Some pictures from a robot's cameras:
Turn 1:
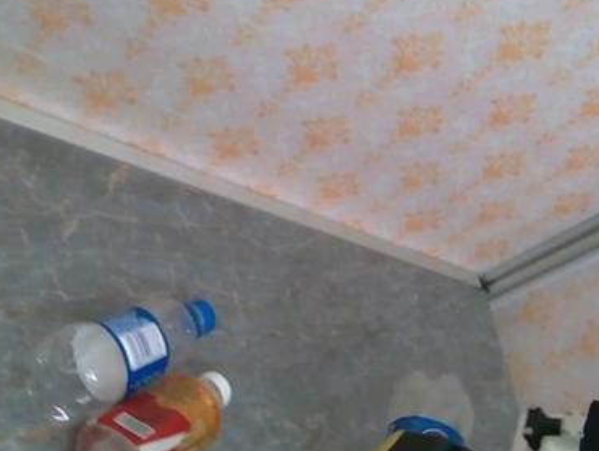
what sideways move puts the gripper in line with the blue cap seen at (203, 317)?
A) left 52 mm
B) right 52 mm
A) left 52 mm
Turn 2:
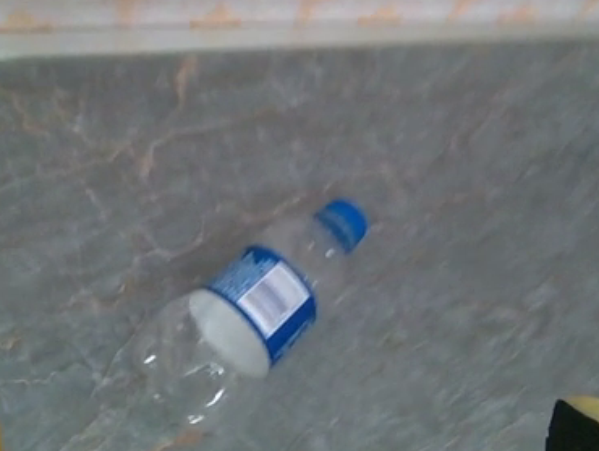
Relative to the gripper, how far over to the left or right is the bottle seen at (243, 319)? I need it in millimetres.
left 12 mm
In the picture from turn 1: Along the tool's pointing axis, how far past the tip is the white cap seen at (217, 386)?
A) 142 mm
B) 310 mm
B) 310 mm
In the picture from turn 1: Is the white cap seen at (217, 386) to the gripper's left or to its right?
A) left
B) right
A) left
